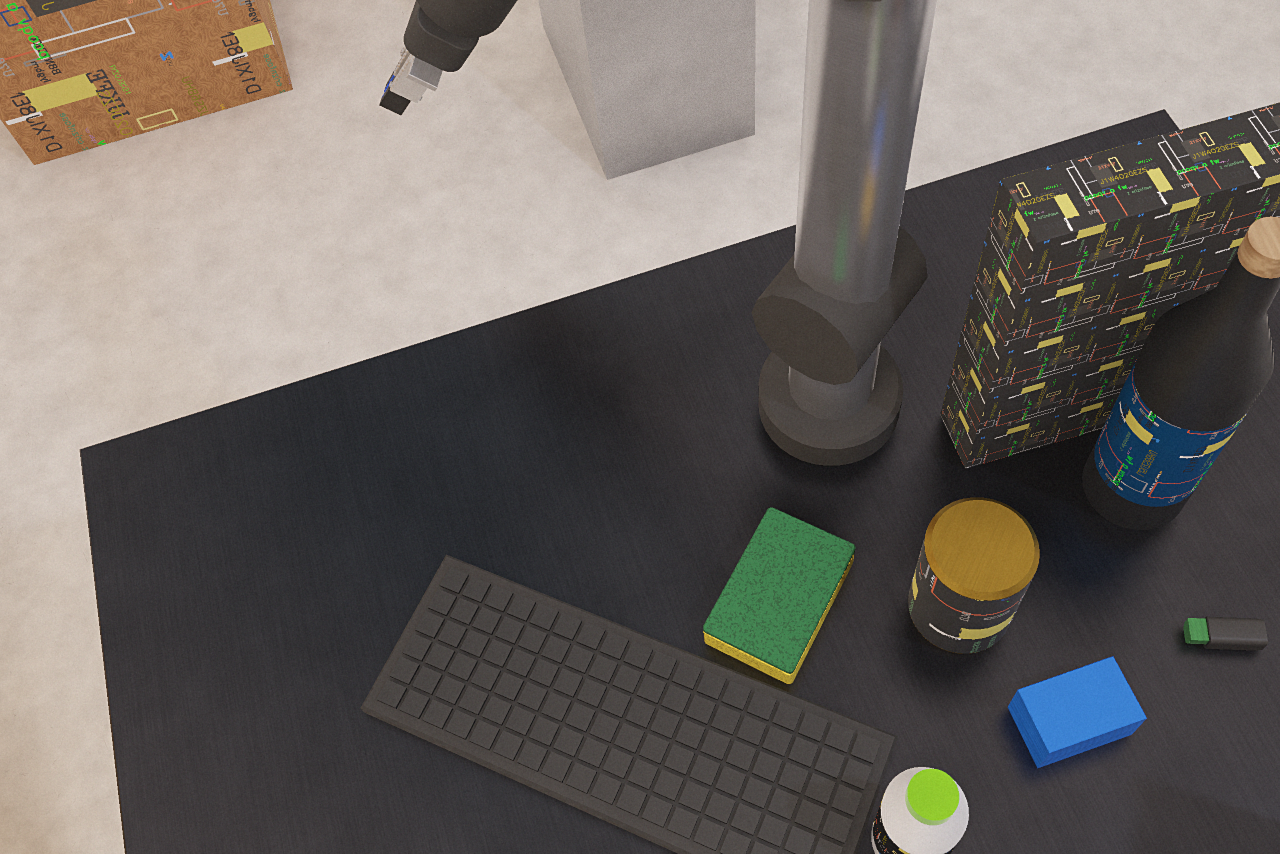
[INFO] point (1084,113) z distance from camera: 2244mm
[INFO] camera range to the keyboard located at (627,723): 882mm
[INFO] the plug located at (1226,633) range from camera: 877mm
[INFO] the can located at (972,574) distance from lens: 815mm
[INFO] camera depth of the block located at (1076,712): 835mm
[INFO] distant one of point (1251,429), point (783,208): point (783,208)
